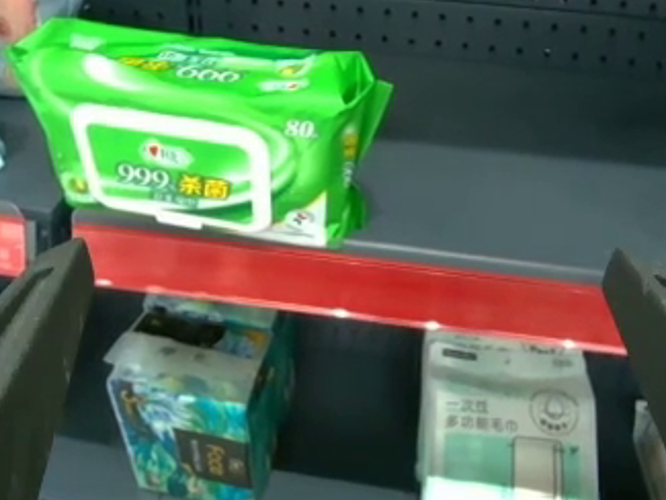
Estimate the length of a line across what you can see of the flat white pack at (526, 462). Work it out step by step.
Actual size ≈ 18.3 cm
Endpoints: (417, 462), (597, 462)
Apparent size = 597 − 417 = 180 px
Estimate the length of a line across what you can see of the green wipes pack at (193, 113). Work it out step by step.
Actual size ≈ 10.7 cm
Endpoints: (181, 223), (202, 38)
Apparent size = √((202 − 181)² + (223 − 38)²) = 186 px
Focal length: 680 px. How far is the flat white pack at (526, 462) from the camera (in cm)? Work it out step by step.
Distance = focal length × actual size / apparent size = 680 × 18.3 / 180 = 69.1 cm
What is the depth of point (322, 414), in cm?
85.3
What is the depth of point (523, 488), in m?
0.68
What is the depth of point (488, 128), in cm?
51.7
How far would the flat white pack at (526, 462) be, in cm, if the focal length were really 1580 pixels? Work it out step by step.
Distance = focal length × actual size / apparent size = 1580 × 18.3 / 180 = 160.6 cm
